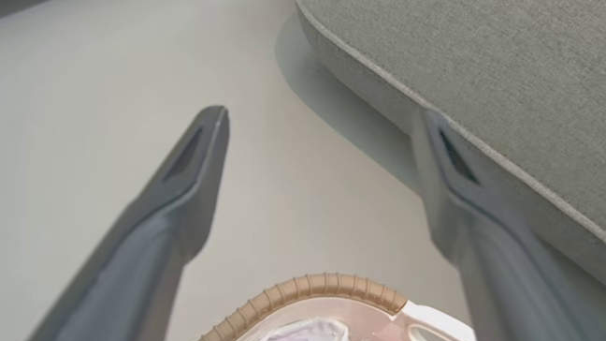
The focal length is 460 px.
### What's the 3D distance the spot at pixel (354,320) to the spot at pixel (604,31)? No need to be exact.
Around 0.21m

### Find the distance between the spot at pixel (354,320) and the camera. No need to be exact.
Around 0.25m

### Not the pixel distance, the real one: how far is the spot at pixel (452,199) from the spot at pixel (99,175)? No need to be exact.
Around 0.38m

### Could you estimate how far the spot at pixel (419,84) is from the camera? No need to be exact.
Around 0.35m

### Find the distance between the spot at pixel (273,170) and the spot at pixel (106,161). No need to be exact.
Around 0.15m

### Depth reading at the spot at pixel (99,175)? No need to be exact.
Around 0.40m

